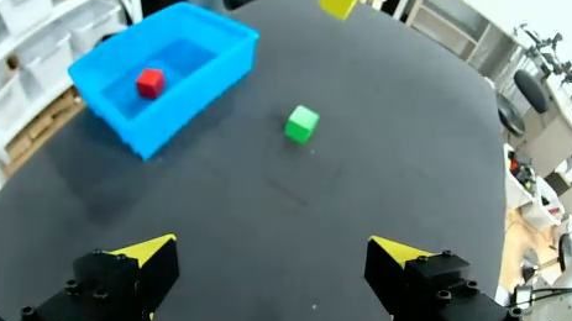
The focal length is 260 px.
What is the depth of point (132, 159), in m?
0.282
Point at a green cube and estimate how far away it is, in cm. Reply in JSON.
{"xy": [300, 126], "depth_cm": 31.7}
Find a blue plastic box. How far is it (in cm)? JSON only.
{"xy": [204, 51], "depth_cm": 41.2}
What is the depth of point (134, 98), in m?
0.333
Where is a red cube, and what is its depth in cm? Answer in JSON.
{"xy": [152, 79], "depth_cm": 32.0}
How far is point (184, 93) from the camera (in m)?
0.283
